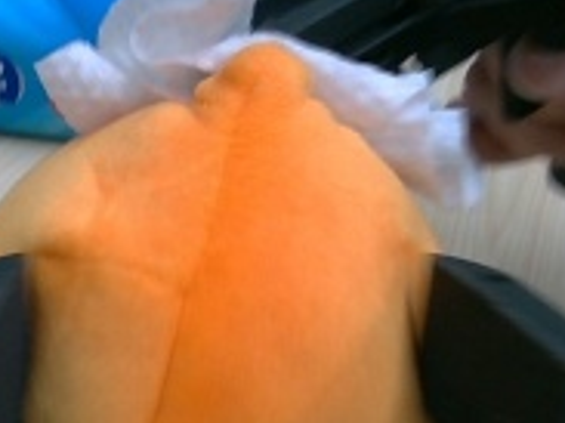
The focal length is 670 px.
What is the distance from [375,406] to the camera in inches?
3.46

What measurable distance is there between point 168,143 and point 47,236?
22 mm

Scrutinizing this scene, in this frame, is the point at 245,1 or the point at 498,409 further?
the point at 245,1

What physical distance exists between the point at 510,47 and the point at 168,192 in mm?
100

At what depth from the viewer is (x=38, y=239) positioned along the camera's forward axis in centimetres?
8.9

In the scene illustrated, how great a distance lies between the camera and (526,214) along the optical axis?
0.331 meters

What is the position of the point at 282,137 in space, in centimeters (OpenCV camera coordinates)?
(0.0, -1.1, 9.9)

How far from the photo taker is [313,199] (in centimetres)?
9.4

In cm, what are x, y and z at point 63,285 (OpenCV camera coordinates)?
(-2.9, 1.0, 8.7)

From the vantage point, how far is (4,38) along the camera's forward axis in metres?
0.288

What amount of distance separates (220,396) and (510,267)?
9.36 inches

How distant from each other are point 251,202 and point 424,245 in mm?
29

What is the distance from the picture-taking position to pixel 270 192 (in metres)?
0.094

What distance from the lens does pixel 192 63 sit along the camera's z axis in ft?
0.422

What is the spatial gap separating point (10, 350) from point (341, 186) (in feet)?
0.163

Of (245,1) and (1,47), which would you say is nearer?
(245,1)

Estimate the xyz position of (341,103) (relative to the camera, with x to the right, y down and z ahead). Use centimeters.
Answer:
(1.0, -2.0, 13.2)

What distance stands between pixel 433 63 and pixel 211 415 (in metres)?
0.099

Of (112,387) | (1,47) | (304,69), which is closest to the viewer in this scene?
(112,387)

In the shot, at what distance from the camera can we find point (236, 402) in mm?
82

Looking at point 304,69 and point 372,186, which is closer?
point 372,186

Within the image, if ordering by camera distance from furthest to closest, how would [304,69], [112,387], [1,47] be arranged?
[1,47]
[304,69]
[112,387]

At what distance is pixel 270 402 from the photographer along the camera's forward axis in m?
0.082
